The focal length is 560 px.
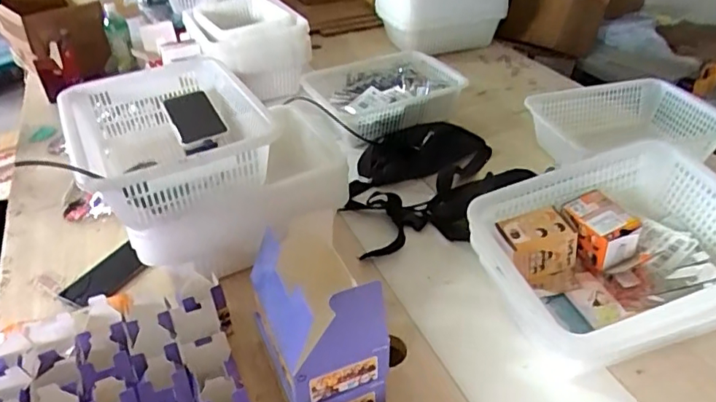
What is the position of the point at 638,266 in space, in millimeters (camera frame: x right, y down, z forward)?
(397, 92, 788)

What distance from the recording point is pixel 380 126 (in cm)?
124.6

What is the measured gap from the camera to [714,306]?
669mm

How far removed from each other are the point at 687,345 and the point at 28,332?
90.3cm

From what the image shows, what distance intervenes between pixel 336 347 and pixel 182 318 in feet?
0.829

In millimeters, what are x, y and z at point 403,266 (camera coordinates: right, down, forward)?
(78, 111, 950)

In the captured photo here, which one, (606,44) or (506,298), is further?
(606,44)

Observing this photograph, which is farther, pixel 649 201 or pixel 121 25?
pixel 121 25

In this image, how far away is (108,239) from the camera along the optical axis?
107.5cm

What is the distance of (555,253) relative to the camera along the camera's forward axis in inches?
31.17

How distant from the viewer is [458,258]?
0.943 m

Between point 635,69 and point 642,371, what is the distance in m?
1.433

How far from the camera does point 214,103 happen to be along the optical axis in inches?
36.44

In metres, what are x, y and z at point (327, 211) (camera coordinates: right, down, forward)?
(-0.042, 0.014, 0.751)

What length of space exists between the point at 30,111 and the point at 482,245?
4.480 ft

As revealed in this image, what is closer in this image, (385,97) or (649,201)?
(649,201)

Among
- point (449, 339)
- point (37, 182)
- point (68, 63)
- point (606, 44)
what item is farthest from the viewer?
point (606, 44)

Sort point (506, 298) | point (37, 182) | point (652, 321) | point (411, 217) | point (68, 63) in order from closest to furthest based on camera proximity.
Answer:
point (652, 321) → point (506, 298) → point (411, 217) → point (37, 182) → point (68, 63)

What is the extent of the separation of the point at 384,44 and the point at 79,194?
0.980m

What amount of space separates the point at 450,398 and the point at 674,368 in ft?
1.008

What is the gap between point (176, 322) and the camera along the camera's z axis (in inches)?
30.11

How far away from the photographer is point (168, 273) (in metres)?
0.867

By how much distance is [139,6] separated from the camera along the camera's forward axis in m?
1.714
